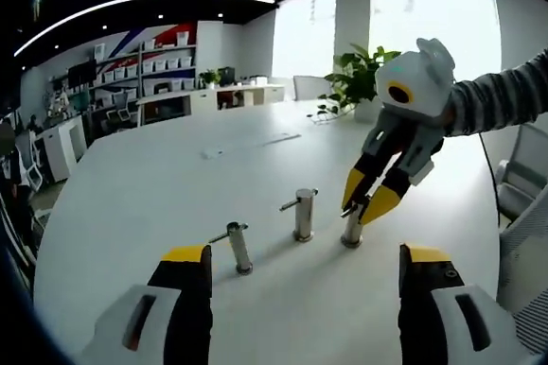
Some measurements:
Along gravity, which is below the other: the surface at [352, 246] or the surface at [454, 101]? the surface at [352, 246]
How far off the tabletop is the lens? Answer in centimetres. 18.4 cm
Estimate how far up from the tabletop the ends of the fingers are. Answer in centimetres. 8.4 cm
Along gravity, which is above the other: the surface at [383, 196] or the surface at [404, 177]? the surface at [404, 177]
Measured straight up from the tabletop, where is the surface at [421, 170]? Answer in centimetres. 10.9 cm
